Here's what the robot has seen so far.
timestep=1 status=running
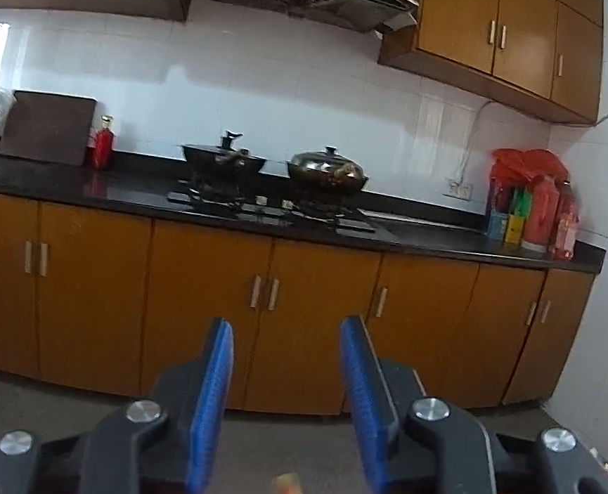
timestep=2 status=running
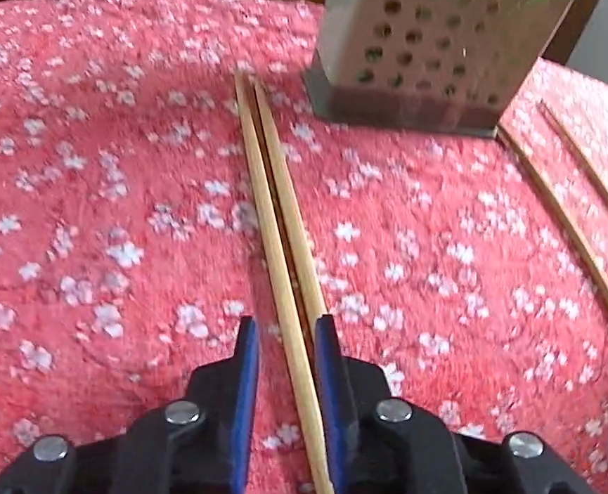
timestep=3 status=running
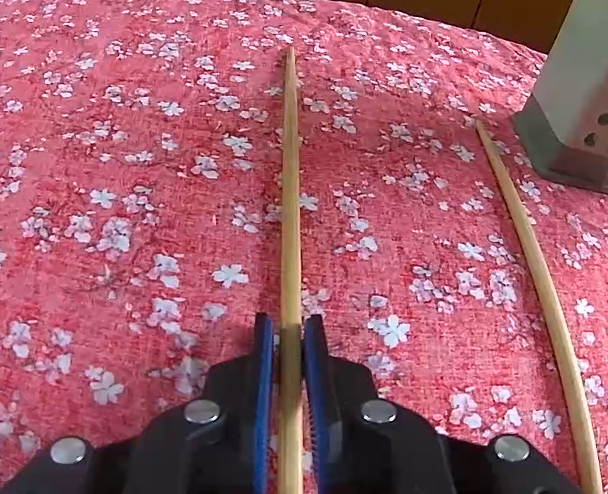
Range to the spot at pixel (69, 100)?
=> 18 cm
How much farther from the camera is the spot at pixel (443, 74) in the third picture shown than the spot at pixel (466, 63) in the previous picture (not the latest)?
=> 3 cm
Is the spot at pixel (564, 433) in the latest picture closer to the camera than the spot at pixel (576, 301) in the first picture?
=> Yes
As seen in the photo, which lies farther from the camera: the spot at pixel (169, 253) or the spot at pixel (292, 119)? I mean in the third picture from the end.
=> The spot at pixel (292, 119)
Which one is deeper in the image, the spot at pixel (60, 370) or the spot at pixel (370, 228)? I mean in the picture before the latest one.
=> The spot at pixel (370, 228)
